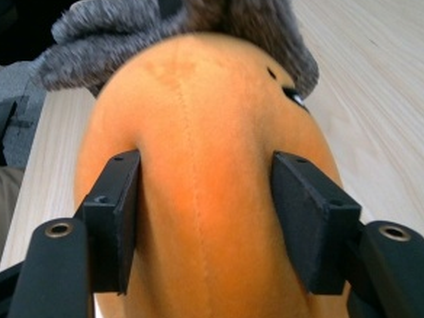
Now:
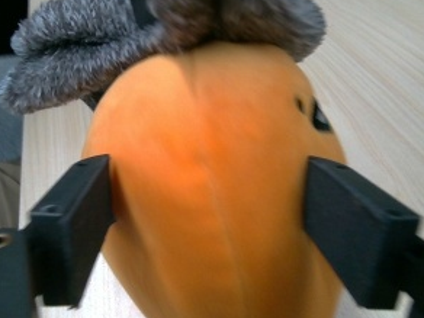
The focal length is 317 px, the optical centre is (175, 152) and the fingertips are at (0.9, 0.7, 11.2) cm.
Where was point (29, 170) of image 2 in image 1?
[31, 177]
